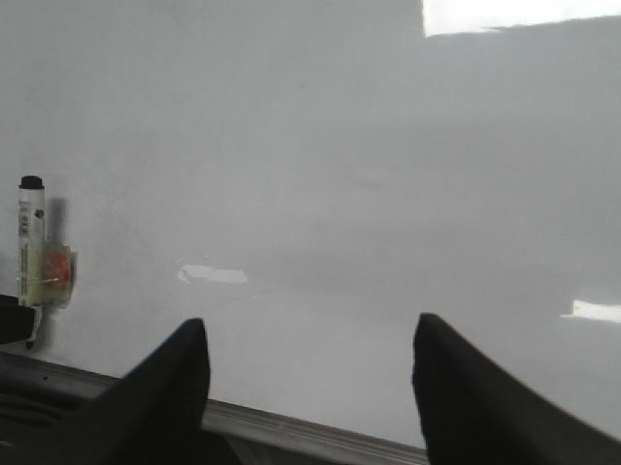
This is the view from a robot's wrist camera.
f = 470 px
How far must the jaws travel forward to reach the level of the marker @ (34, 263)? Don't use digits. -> Twenty-two centimetres.
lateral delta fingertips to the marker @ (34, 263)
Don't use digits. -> Twenty centimetres left.
